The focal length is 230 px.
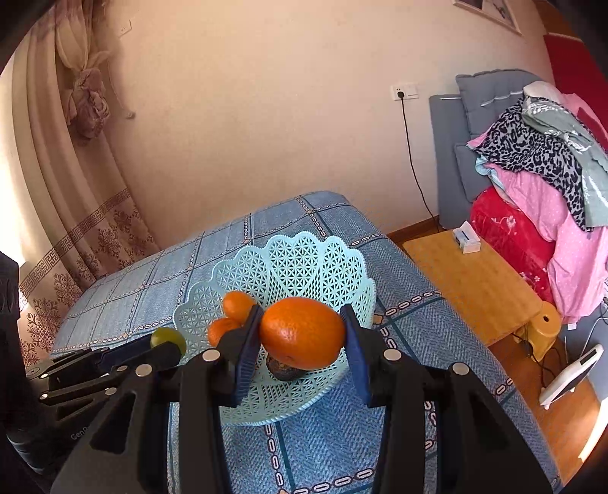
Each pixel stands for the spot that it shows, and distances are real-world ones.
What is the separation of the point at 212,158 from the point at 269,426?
1114 millimetres

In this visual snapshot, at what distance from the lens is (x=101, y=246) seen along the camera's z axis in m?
0.695

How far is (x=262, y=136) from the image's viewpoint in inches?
39.59

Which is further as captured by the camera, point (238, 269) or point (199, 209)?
point (199, 209)

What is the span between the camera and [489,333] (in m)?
0.519

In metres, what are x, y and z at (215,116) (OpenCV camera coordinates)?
(-0.402, -0.624, 0.908)

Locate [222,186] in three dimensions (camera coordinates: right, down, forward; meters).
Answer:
(-0.392, -0.320, 1.087)

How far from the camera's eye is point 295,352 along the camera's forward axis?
95 millimetres

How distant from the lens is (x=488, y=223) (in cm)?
90.9

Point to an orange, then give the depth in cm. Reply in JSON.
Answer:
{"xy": [303, 333], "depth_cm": 9.6}

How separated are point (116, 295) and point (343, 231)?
1.666ft

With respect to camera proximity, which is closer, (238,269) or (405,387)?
(405,387)

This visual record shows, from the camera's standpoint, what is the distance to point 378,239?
1.038 ft

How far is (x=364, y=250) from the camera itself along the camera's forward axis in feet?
0.997

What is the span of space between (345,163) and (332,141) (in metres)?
0.139

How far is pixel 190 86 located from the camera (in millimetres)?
796

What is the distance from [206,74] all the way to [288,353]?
1185mm

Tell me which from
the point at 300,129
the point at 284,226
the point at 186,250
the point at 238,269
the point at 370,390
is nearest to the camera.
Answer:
the point at 370,390
